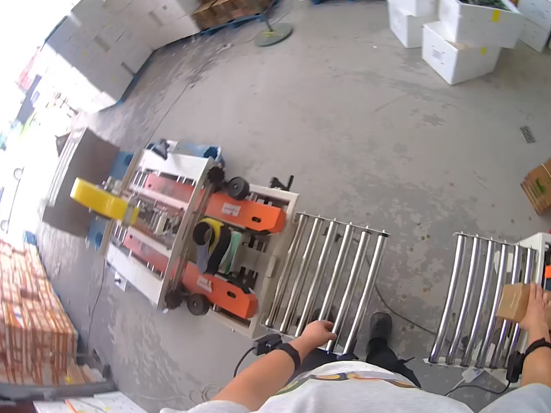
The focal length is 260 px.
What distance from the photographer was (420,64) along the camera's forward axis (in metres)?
1.445

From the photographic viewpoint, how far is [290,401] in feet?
0.666

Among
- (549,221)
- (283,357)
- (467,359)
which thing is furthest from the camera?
(549,221)

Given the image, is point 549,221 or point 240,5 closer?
point 549,221

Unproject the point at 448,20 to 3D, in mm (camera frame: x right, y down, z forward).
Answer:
(1002, -1179, 986)

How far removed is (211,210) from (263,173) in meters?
0.749

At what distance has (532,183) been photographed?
829 millimetres

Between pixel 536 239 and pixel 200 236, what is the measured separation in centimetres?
107.9

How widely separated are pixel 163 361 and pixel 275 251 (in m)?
1.425

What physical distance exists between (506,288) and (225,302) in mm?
867

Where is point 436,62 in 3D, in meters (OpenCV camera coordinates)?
(1.073, -1.028, 1.303)

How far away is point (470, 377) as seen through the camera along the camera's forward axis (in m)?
0.760

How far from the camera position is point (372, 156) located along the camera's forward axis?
54.91 inches

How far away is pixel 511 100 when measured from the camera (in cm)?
108.3

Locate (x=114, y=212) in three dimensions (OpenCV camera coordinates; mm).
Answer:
(-404, 13, 543)

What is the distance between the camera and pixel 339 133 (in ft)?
4.971

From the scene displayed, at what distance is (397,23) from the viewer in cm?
147.7

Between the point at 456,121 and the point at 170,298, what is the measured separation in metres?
1.703

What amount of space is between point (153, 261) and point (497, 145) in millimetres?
1942

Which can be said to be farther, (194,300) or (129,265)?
(129,265)

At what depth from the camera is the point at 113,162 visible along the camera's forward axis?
2189 mm

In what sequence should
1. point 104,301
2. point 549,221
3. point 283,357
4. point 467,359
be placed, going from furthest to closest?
point 104,301 > point 549,221 > point 467,359 > point 283,357
